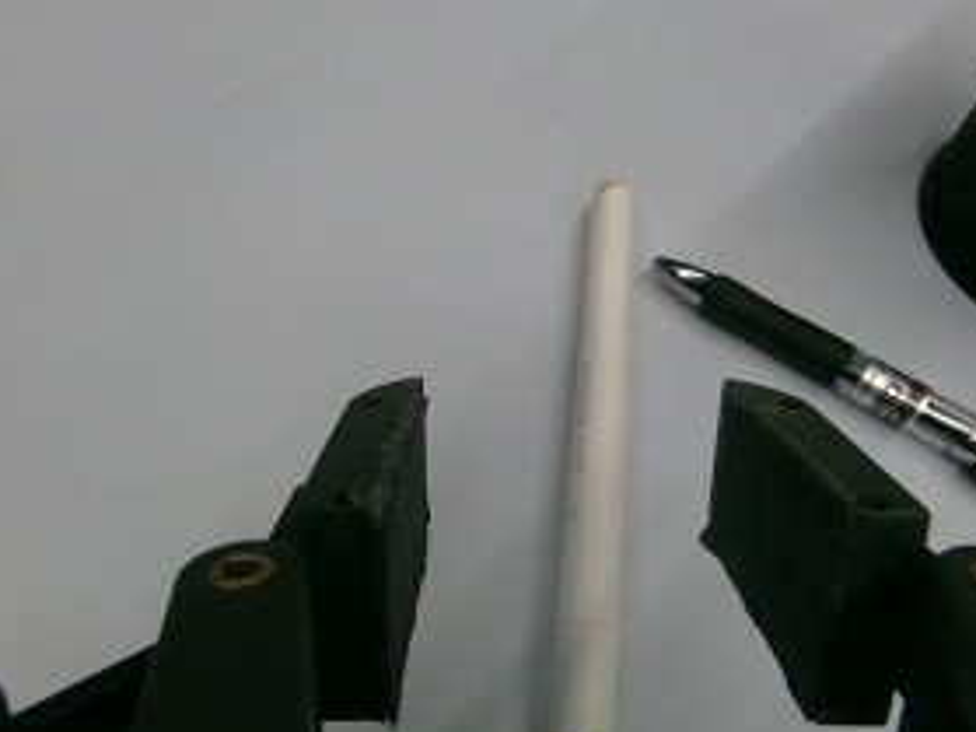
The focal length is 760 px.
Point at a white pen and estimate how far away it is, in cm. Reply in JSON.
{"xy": [585, 642], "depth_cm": 15.4}
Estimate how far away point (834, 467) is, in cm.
7.9
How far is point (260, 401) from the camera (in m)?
0.19
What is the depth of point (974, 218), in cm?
20.2
